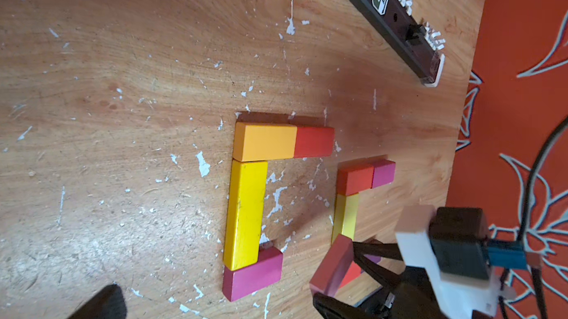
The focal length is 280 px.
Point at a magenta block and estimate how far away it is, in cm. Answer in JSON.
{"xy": [385, 166], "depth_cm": 38.2}
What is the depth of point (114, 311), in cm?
9.2
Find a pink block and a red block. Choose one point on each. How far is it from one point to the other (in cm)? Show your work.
Pink block: pixel (254, 277), depth ≈ 25.7 cm
Red block: pixel (314, 137), depth ≈ 27.6 cm
Offset across the image ≈ 13.7 cm
Depth offset = 27.6 - 25.7 = 1.9 cm
Distance = √(offset across the image² + depth offset²) = √(13.7² + 1.9²) = 13.8 cm
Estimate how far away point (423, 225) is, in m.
0.217
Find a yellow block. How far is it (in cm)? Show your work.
Pixel: (249, 173)
Edges: (239, 268), (250, 162)
Span in the image = √((250 - 239)² + (268 - 162)²) = 107 px
Physical span ≈ 9.0 cm
Depth = focal length · physical span / span in the image = 280 · 9.0 / 107 = 23.6 cm
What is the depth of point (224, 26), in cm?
20.9
